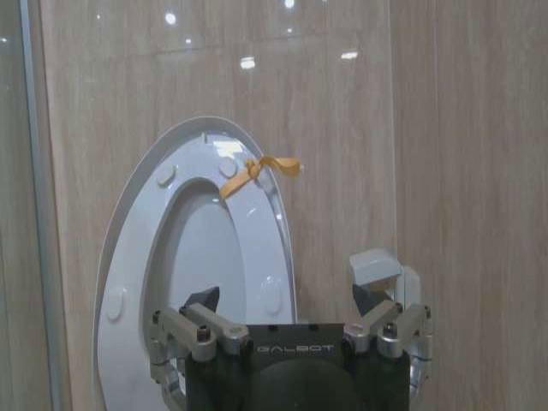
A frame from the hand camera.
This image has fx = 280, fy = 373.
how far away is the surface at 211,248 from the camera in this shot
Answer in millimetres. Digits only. 570
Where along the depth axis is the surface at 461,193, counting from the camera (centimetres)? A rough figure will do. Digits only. 46
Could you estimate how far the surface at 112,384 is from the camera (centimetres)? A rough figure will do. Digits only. 50
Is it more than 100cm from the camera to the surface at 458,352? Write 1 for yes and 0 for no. 0
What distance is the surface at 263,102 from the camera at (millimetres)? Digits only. 817
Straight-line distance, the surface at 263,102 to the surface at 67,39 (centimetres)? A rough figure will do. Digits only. 63
